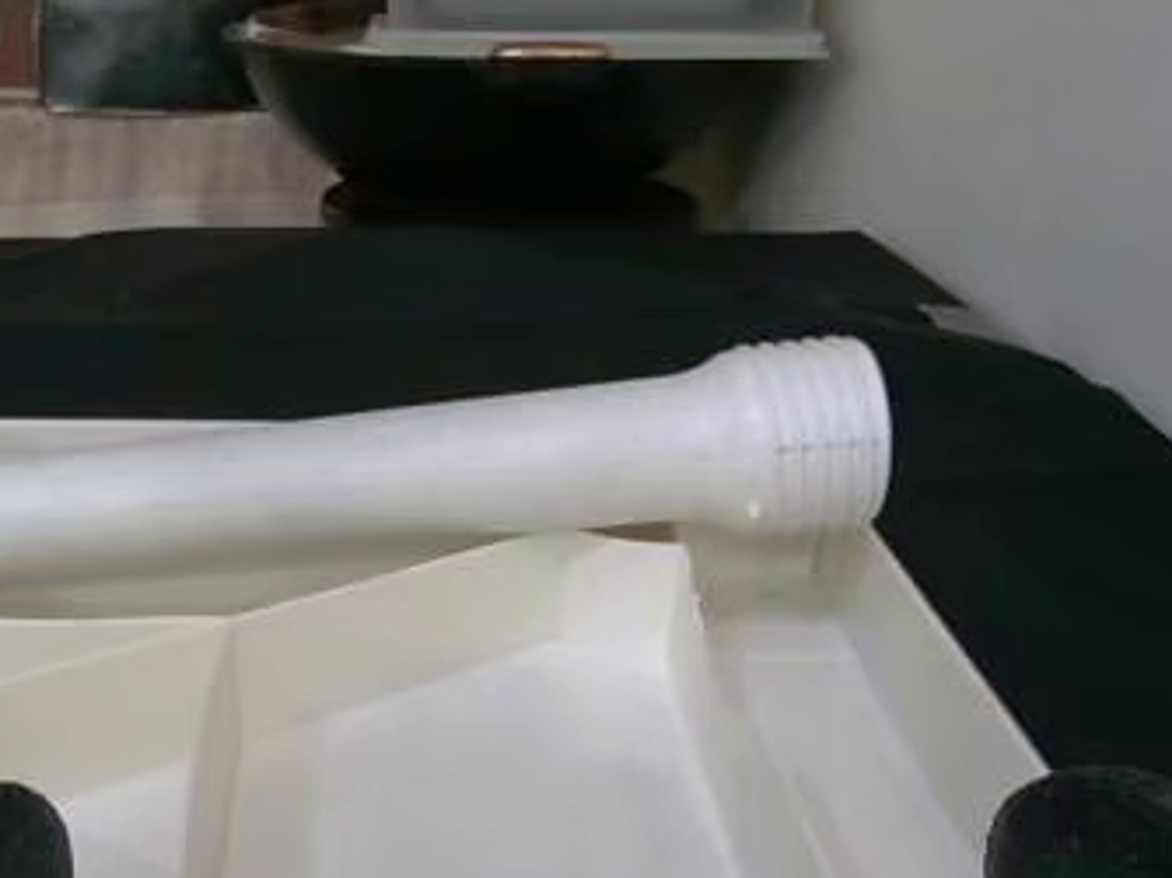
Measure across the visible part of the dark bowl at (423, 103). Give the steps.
Actual size ≈ 27.6 cm
Edge pixels: (254, 77), (686, 145)
Size in the image = √((686 - 254)² + (145 - 77)²) = 437 px
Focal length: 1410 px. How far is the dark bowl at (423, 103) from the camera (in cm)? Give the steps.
Distance from the camera = focal length × actual size / size in the image = 1410 × 27.6 / 437 = 89.1 cm
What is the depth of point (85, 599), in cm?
35.6
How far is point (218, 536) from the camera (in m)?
0.340
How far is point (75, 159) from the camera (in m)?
1.082
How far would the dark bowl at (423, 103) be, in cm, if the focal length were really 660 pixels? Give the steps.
Distance from the camera = focal length × actual size / size in the image = 660 × 27.6 / 437 = 41.7 cm
